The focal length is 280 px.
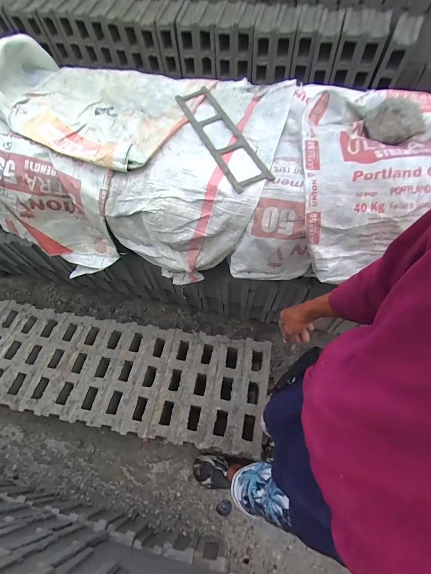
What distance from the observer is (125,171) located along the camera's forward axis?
0.622 meters

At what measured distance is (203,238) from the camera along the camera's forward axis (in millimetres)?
718

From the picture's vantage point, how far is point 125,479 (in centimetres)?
115.2

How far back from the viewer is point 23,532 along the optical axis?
0.713 m

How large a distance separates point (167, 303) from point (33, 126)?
37.91 inches

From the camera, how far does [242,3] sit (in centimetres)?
128.0

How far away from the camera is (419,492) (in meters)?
0.220

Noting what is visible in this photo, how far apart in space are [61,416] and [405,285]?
115.6cm

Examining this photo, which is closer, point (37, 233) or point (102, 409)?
point (37, 233)

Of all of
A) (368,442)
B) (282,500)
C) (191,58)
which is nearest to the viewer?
(368,442)

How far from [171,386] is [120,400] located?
188 mm

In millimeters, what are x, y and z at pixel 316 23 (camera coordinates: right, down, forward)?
(438, -1150, 1234)

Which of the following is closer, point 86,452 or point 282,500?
point 282,500

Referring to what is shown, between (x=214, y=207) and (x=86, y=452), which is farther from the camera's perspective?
(x=86, y=452)

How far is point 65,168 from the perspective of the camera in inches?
26.29

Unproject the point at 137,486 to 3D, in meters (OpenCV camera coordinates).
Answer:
(-0.315, 0.803, 1.140)

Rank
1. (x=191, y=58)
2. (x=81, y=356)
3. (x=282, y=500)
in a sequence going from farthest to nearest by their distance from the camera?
(x=191, y=58) > (x=81, y=356) > (x=282, y=500)

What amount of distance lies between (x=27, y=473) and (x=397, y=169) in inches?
64.85

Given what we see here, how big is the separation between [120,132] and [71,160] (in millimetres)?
137

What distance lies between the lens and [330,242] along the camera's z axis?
0.642m

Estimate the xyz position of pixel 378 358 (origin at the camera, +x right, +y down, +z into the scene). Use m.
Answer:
(0.167, 0.073, 0.291)

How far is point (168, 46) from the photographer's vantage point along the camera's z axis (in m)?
1.430

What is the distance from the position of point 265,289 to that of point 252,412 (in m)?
0.440
